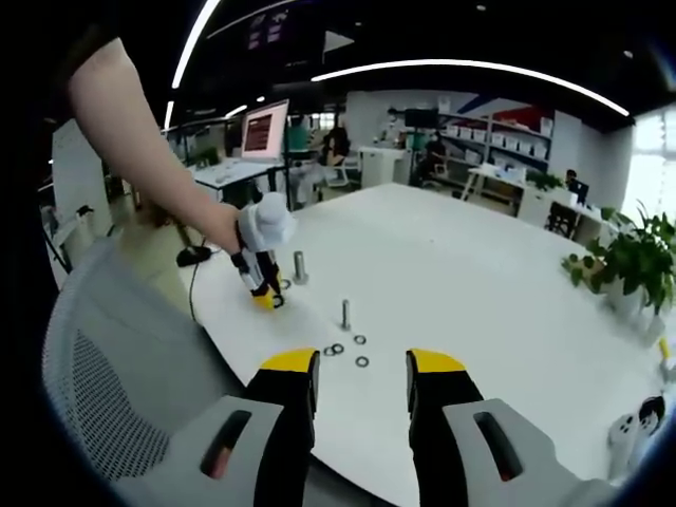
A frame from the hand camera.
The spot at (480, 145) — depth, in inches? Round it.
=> 163
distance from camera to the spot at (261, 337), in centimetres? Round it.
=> 32
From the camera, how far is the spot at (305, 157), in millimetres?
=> 2240
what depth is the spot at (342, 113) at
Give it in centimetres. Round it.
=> 572
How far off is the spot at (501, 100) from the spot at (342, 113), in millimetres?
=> 4452
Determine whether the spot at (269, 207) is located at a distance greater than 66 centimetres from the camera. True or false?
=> false
